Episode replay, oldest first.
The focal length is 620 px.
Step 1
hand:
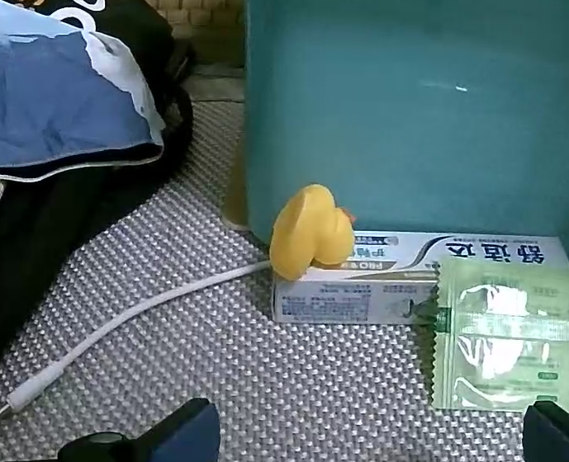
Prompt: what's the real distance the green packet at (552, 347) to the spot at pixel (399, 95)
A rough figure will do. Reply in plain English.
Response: About 11 centimeters apart.

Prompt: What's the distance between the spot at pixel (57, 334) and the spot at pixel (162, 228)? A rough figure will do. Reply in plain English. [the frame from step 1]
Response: About 7 centimeters apart.

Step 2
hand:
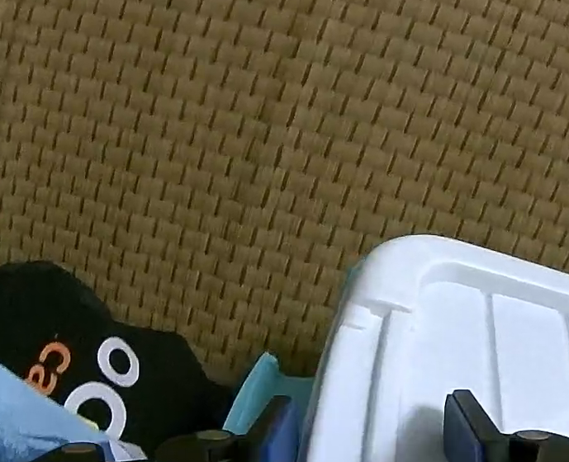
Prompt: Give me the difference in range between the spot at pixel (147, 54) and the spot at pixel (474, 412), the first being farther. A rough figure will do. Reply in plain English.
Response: The spot at pixel (147, 54) is 20 centimeters farther back.

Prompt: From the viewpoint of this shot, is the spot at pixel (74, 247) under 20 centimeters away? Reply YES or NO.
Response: NO

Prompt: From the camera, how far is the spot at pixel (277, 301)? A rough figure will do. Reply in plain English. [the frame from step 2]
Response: Roughly 37 centimeters.

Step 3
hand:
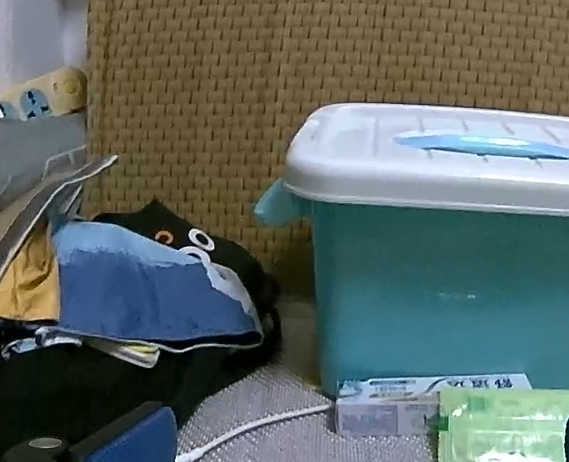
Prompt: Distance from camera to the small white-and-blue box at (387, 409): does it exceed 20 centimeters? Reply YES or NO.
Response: YES

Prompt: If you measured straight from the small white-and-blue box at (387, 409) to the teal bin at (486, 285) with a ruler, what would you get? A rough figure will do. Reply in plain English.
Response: ~9 centimeters

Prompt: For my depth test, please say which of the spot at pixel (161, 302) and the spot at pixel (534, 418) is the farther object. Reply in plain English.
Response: The spot at pixel (161, 302) is the farther one.

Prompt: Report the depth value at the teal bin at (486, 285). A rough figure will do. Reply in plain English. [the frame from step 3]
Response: Its depth is about 35 centimeters.

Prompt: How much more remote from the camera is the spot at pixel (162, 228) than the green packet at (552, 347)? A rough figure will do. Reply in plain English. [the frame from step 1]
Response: 6 centimeters behind.

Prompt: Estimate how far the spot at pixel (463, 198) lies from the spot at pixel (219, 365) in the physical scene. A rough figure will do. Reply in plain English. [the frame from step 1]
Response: Straight line: 11 centimeters.

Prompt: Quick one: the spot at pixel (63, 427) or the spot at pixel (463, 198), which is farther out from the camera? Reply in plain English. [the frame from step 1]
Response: The spot at pixel (463, 198) is more distant.

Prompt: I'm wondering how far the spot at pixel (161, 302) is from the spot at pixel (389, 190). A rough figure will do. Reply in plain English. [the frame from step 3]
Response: Close to 20 centimeters.

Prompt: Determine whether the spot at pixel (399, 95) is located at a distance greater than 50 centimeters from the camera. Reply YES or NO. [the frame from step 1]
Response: NO

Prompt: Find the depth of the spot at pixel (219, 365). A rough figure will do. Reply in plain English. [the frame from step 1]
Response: It's roughly 22 centimeters from the lens.

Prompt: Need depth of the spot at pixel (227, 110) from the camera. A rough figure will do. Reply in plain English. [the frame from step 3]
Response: The camera is 59 centimeters from the spot at pixel (227, 110).

